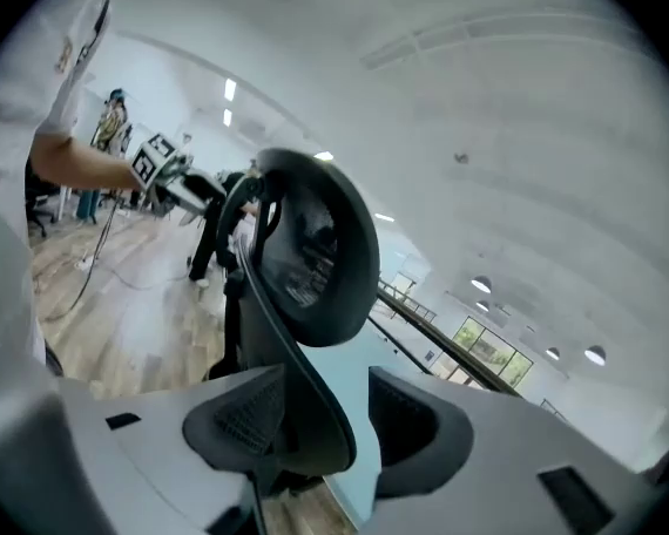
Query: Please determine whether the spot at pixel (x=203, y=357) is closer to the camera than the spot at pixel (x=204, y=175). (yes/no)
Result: No
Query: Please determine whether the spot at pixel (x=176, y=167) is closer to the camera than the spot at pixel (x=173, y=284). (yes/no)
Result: Yes
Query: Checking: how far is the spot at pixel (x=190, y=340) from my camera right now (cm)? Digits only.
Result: 117
